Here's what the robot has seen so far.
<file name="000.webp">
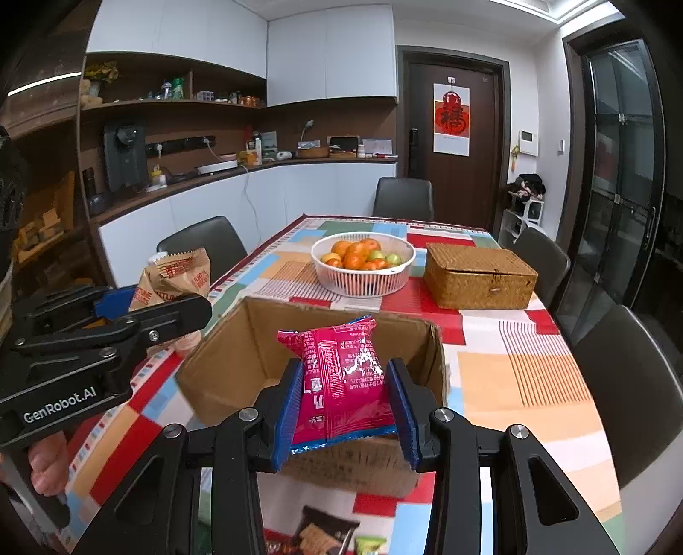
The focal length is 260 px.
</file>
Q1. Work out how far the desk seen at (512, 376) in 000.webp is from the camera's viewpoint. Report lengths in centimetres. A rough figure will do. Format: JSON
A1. {"result_cm": 36}

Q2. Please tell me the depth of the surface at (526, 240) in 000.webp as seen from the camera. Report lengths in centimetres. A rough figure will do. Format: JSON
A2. {"result_cm": 77}

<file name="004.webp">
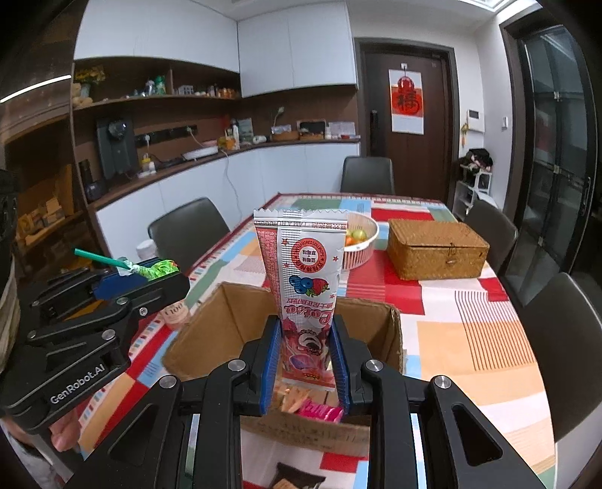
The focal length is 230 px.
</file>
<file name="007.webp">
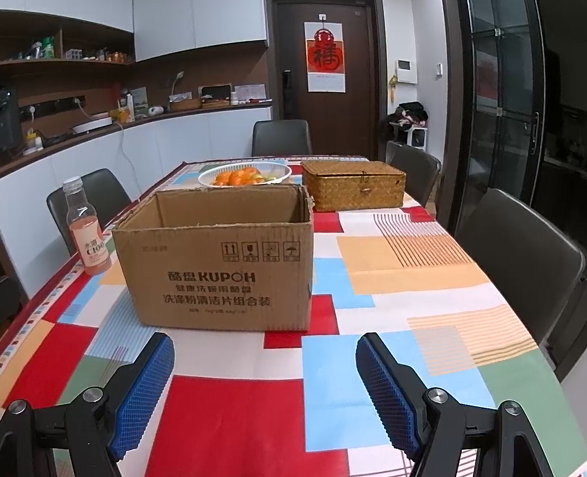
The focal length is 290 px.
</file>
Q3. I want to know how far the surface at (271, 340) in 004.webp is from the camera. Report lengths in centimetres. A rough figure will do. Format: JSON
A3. {"result_cm": 10}

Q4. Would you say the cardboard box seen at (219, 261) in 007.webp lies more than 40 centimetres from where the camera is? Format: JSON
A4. {"result": false}

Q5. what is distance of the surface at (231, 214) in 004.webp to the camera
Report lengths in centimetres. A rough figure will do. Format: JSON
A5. {"result_cm": 163}

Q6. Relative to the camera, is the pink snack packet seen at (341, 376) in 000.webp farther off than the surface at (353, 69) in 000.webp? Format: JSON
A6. {"result": false}

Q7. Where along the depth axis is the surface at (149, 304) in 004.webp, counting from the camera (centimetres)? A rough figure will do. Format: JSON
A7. {"result_cm": 10}

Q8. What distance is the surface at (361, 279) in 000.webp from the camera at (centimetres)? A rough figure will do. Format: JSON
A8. {"result_cm": 55}

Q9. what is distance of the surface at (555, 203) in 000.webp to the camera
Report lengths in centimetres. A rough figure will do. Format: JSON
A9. {"result_cm": 139}

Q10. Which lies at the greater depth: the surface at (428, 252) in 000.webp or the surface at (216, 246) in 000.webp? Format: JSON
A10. {"result": "surface at (216, 246) in 000.webp"}

